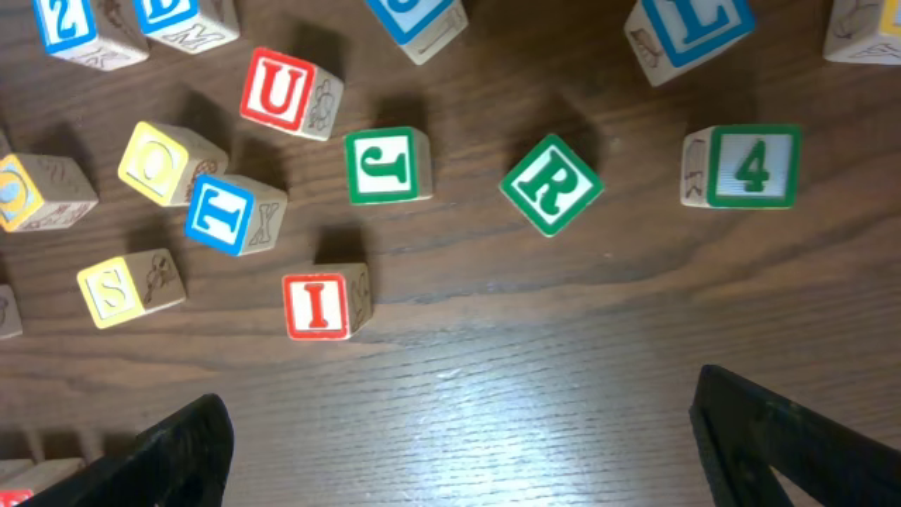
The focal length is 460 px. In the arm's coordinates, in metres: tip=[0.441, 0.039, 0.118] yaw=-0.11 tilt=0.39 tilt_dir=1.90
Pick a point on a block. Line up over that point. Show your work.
Block: at (292, 90)
Spot straight below the gripper: (493, 305)
Error right in the picture ≈ -0.083 m
Error up in the picture ≈ 0.095 m
Picture right, in the arm's axes = (cos(yaw), sin(yaw)) = (cos(-0.11), sin(-0.11)) = (0.994, -0.110)
Picture up, in the arm's axes = (-sin(yaw), cos(yaw)) = (0.110, 0.994)
Move = error right · picture right + error up · picture up = -0.083 · (0.994, -0.110) + 0.095 · (0.110, 0.994) = (-0.072, 0.104) m
Goal = tip + move = (0.441, 0.039) + (-0.072, 0.104) = (0.369, 0.143) m
Length of the move = √((-0.072)² + 0.104²) = 0.126 m
Lined up already (within 0.02 m)? 0.126 ≥ 0.02, so no
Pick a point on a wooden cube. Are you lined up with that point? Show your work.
Wooden cube: at (130, 286)
Spot straight below the gripper: (493, 305)
Error right in the picture ≈ -0.172 m
Error up in the picture ≈ 0.008 m
Picture right, in the arm's axes = (cos(yaw), sin(yaw)) = (cos(-0.11), sin(-0.11)) = (0.994, -0.110)
Picture up, in the arm's axes = (-sin(yaw), cos(yaw)) = (0.110, 0.994)
Move = error right · picture right + error up · picture up = -0.172 · (0.994, -0.110) + 0.008 · (0.110, 0.994) = (-0.170, 0.027) m
Goal = tip + move = (0.441, 0.039) + (-0.170, 0.027) = (0.271, 0.066) m
Length of the move = √((-0.170)² + 0.027²) = 0.172 m
Lined up (within 0.02 m)? 0.172 ≥ 0.02, so no
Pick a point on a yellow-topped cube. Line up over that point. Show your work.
Yellow-topped cube: at (48, 196)
Spot straight below the gripper: (493, 305)
Error right in the picture ≈ -0.219 m
Error up in the picture ≈ 0.052 m
Picture right, in the arm's axes = (cos(yaw), sin(yaw)) = (cos(-0.11), sin(-0.11)) = (0.994, -0.110)
Picture up, in the arm's axes = (-sin(yaw), cos(yaw)) = (0.110, 0.994)
Move = error right · picture right + error up · picture up = -0.219 · (0.994, -0.110) + 0.052 · (0.110, 0.994) = (-0.212, 0.076) m
Goal = tip + move = (0.441, 0.039) + (-0.212, 0.076) = (0.229, 0.115) m
Length of the move = √((-0.212)² + 0.076²) = 0.225 m
Lined up already (within 0.02 m)? 0.225 ≥ 0.02, so no
